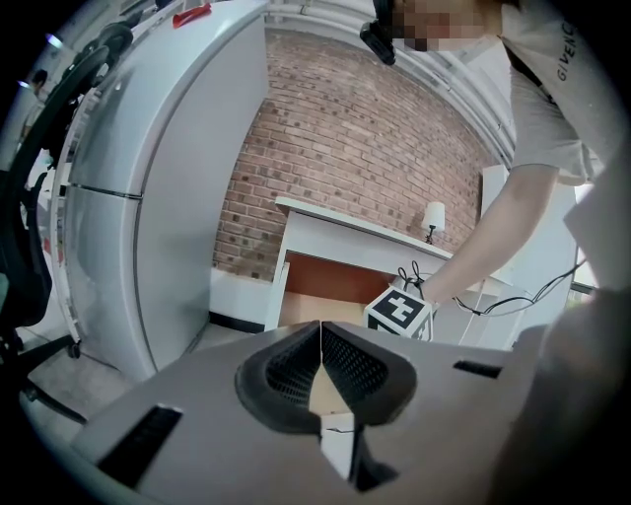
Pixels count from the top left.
nearer of pixel (x=359, y=202) and pixel (x=344, y=289) - Pixel (x=344, y=289)
nearer of pixel (x=386, y=262) and pixel (x=355, y=183) - Pixel (x=386, y=262)
nearer of pixel (x=214, y=231) and pixel (x=188, y=290) - Pixel (x=188, y=290)
